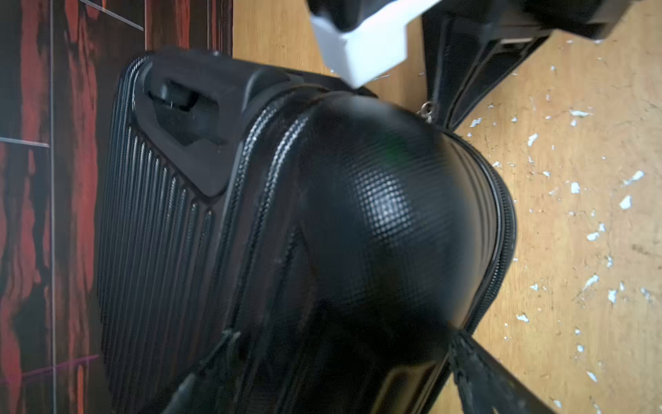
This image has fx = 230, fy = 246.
### If I'm looking through this camera, how far away is point (206, 243), in centimetres? Digits only.
10

### Could you work out the distance between point (315, 132) and point (138, 180), in centimetres? Digits only.
14

### What's the range from the camera to point (511, 127), in centimetres? Digits only.
21

### Along the viewing direction, how far away is point (151, 132), in centimetres? Digits only.
14

### I'm wondering how far point (445, 360) is from point (206, 243). In centimetres, please. Digits only.
11

### Distance from camera: which is greater, point (138, 180) or point (315, 132)?
point (138, 180)

### i need the depth for point (445, 360)
In centimetres, please. Digits only.
9

### camera to point (592, 242) distance pls
In centimetres, please. Digits only.
18

